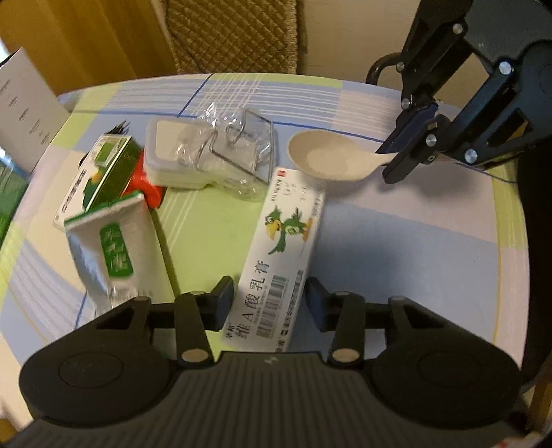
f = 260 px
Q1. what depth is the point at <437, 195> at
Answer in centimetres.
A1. That's 18.3 cm.

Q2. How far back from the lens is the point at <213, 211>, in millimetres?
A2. Looks like 206 mm.

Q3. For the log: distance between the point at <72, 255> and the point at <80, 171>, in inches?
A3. Looks like 4.1 in.

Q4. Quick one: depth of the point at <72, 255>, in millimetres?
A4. Its depth is about 162 mm.

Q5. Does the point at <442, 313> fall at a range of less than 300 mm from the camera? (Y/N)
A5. Y

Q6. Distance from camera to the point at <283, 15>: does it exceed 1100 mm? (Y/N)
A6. N

